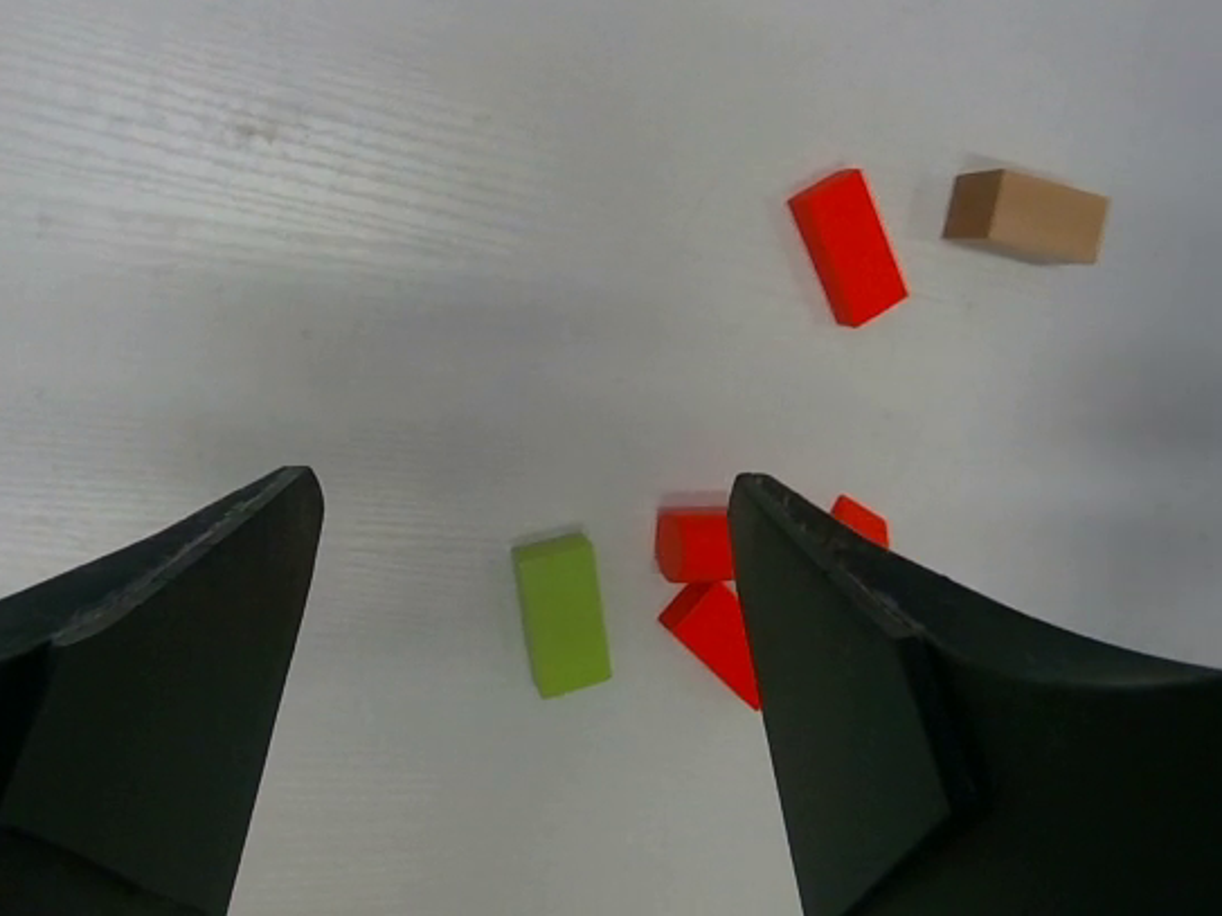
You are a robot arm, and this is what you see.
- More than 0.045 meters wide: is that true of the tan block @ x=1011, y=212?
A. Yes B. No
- B
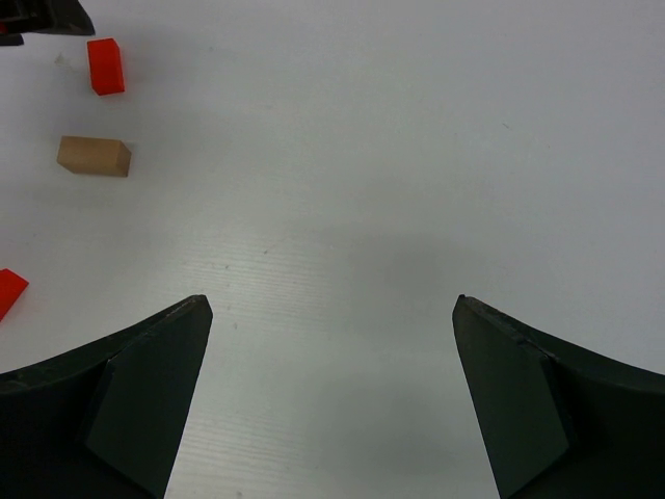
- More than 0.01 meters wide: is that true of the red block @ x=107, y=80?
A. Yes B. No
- A
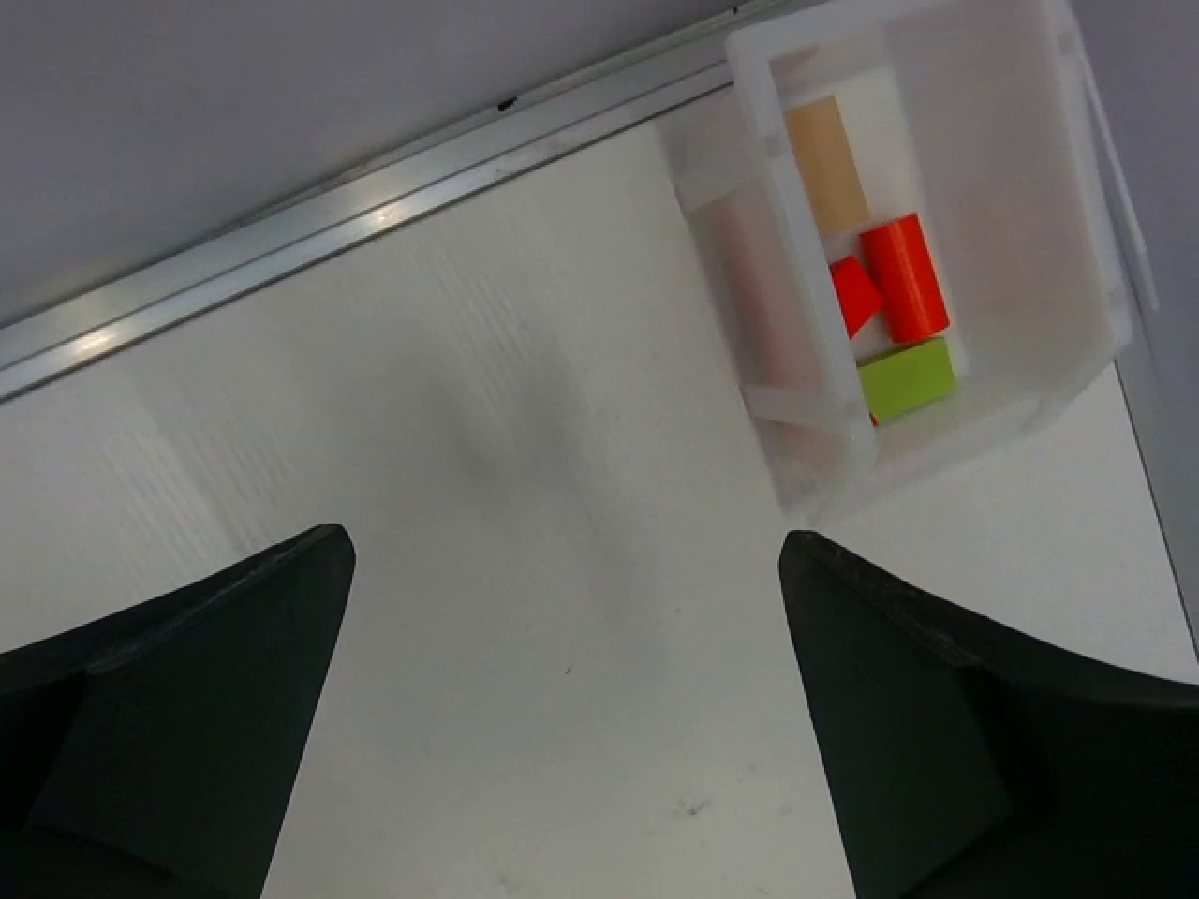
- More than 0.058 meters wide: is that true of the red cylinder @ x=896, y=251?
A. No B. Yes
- A
